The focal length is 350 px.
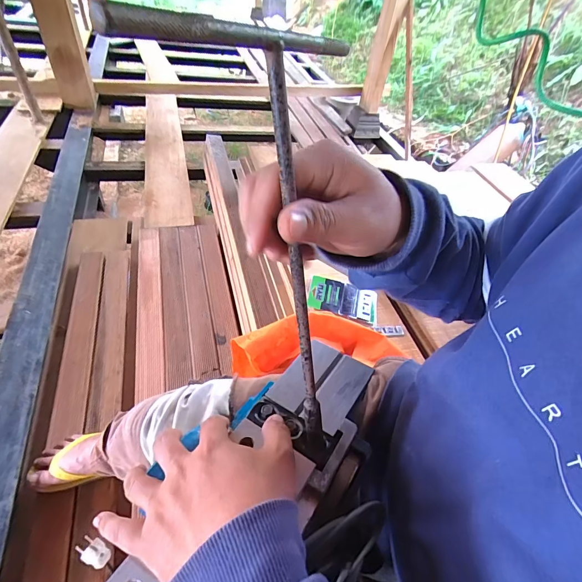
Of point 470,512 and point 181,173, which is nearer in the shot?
point 470,512

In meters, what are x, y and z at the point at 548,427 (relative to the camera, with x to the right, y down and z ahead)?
(0.147, 0.078, 0.197)

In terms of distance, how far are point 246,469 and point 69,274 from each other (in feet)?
3.981

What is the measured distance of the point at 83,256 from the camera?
119.8 cm

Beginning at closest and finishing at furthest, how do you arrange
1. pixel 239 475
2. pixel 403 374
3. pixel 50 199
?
pixel 239 475 → pixel 403 374 → pixel 50 199

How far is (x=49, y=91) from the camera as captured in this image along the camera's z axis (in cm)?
198.3

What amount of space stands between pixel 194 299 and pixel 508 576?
1.008m

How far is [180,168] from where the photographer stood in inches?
69.08

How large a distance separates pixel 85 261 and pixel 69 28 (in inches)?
59.23

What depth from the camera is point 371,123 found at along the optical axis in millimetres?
2306

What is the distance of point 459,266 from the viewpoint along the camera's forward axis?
316 millimetres

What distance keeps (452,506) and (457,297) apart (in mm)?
182

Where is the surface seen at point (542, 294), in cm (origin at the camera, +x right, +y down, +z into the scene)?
(16.6, 0.2, 22.8)

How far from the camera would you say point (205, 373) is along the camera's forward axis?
90.4 cm

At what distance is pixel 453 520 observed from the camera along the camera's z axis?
246mm

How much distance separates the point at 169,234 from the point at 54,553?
0.965 meters

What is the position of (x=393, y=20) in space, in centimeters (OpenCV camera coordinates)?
(55.1, -145.1, 185.0)

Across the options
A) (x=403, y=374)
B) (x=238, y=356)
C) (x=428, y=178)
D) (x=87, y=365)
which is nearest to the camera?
(x=403, y=374)

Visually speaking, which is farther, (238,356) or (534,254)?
(238,356)

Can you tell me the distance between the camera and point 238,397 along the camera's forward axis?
40.5cm

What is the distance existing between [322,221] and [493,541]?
0.718 feet

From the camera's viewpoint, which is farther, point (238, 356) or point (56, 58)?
point (56, 58)

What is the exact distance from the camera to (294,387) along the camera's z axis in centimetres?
33.8
